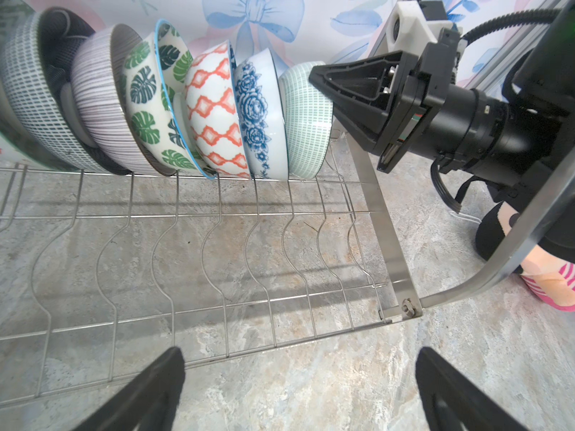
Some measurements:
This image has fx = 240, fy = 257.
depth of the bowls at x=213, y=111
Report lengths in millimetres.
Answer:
196 mm.
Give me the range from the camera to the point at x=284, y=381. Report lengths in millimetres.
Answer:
230 mm.
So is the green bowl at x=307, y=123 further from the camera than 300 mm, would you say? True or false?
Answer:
False.
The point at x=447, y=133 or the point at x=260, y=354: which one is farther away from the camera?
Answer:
The point at x=260, y=354.
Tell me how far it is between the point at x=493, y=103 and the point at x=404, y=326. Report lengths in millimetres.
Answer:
235 mm.
